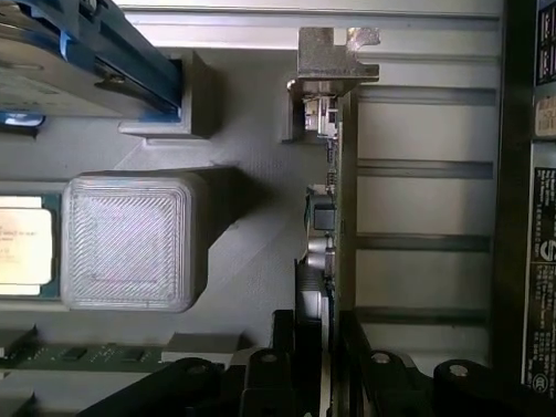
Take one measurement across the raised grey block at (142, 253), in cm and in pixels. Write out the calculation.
Actual size ≈ 2.7 cm
Endpoints: (142, 171), (142, 310)
Apparent size = 310 - 171 = 139 px
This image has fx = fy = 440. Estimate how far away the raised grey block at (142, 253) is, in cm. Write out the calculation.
Distance = focal length * actual size / apparent size = 440 * 2.7 / 139 = 8.5 cm
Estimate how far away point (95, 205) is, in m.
0.085
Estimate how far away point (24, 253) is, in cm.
21.1
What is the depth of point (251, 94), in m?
0.228
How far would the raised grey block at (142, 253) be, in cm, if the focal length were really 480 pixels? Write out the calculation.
Distance = focal length * actual size / apparent size = 480 * 2.7 / 139 = 9.3 cm
